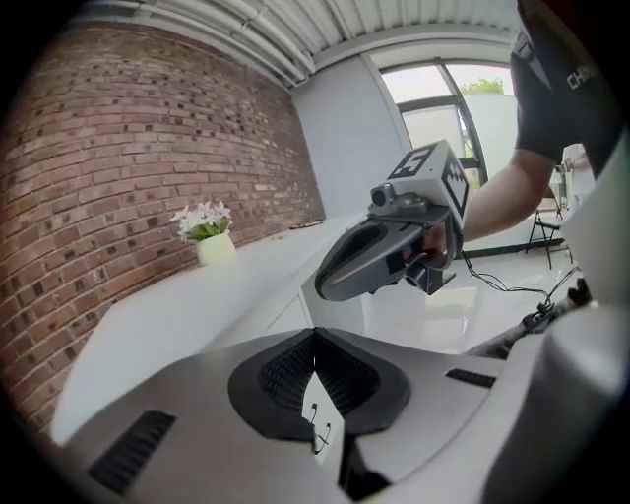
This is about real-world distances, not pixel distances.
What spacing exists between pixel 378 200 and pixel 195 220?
18.30 inches

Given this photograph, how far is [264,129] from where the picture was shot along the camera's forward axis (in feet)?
3.382

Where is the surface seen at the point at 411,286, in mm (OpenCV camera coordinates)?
(903, 323, 1250)

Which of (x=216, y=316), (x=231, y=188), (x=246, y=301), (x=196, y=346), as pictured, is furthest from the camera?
(x=231, y=188)

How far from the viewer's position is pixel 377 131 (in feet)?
4.357

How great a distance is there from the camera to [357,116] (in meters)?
1.340

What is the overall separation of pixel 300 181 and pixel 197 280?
1432 mm

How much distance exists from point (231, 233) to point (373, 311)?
1.129m

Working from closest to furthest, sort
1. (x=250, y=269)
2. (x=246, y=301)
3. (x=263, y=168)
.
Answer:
(x=246, y=301) < (x=250, y=269) < (x=263, y=168)

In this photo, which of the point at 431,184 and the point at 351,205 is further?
the point at 351,205

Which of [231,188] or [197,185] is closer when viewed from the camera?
[197,185]

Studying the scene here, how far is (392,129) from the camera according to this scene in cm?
125.7

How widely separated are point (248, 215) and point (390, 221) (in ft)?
2.988

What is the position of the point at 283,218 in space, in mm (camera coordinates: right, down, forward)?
(-261, -284, 1183)

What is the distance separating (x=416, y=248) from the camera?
12.8 centimetres

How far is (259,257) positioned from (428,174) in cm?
35.7

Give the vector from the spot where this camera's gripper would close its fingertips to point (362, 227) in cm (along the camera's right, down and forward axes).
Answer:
(4.7, -8.3, 6.1)

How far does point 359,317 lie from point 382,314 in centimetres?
28.2

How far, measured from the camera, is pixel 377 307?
3.673 ft

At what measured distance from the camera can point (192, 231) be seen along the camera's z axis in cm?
36.3

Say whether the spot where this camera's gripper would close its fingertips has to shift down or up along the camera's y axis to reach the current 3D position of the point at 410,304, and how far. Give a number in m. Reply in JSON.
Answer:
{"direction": "down", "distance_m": 0.358}

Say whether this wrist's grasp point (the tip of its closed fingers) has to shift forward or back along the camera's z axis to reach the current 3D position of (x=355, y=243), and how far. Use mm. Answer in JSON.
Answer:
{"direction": "forward", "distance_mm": 59}

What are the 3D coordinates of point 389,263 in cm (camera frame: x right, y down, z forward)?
(6.0, 0.9, 11.5)

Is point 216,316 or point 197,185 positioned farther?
point 197,185

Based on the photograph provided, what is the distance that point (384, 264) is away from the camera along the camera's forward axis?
4.51 inches

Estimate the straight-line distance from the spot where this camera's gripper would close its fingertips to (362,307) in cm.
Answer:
83.4

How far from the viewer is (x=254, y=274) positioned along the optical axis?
241mm
